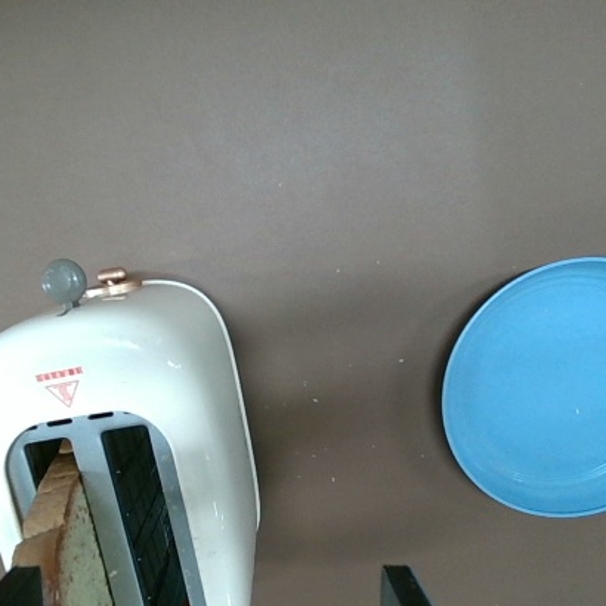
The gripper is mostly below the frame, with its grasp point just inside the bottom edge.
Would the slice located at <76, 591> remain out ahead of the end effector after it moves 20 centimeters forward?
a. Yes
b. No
b
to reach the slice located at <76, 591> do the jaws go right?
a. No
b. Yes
a
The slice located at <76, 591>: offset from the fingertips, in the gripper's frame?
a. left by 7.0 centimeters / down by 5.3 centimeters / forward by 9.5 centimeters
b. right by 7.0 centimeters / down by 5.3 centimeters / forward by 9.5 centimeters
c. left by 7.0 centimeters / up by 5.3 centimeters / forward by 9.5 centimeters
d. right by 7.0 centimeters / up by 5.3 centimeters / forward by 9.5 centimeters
a
